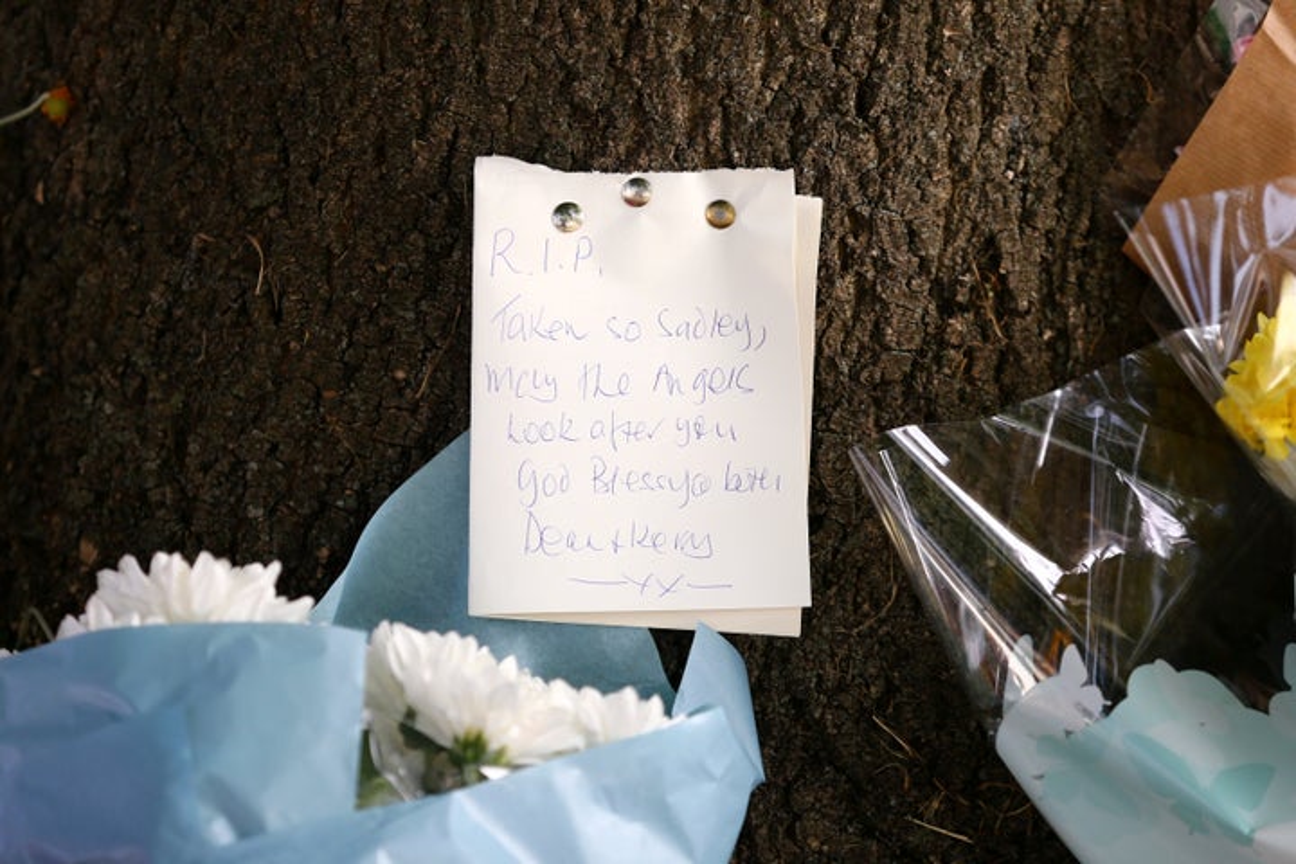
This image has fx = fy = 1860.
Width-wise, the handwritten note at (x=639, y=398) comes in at 4.6 inches.
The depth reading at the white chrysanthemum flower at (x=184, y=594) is 21.8 inches.
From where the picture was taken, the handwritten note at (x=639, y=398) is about 25.4 inches away.
